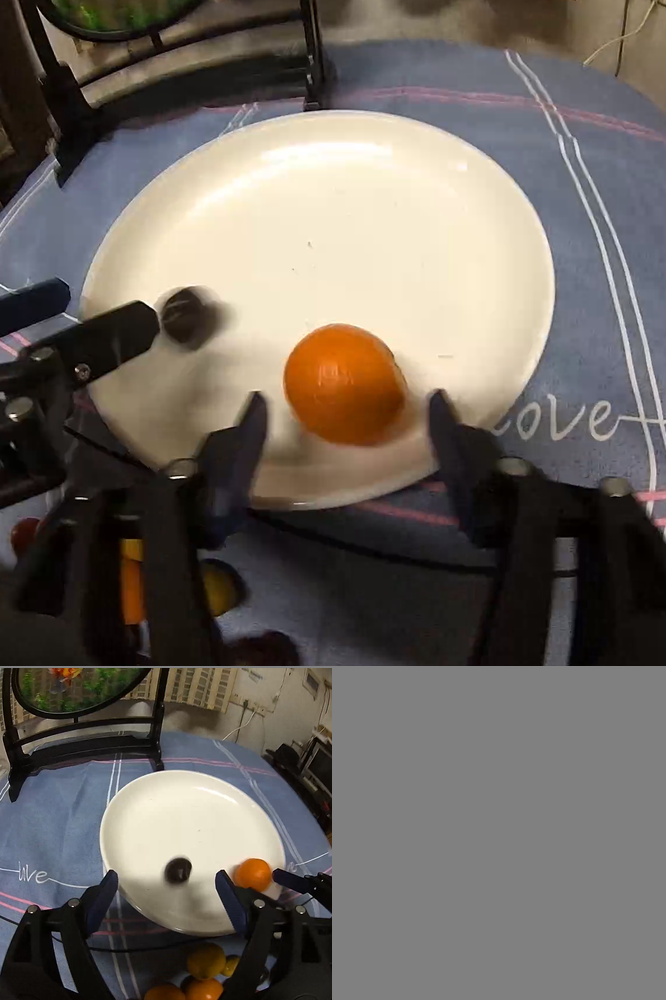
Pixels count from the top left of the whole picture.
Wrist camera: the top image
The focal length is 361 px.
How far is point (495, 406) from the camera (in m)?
0.117
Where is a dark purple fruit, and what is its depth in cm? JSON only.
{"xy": [189, 316], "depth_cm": 15.6}
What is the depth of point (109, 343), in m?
0.095
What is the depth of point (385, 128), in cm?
22.8
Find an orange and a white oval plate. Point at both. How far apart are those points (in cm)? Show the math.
Orange: pixel (344, 384), depth ~ 12.3 cm
White oval plate: pixel (331, 207), depth ~ 22.1 cm
Difference across the image ~ 9.0 cm
Depth difference = 22.1 - 12.3 = 9.8 cm
Total distance = sqrt(difference across the image**2 + depth difference**2) = sqrt(9.0**2 + 9.8**2) = 13.3 cm
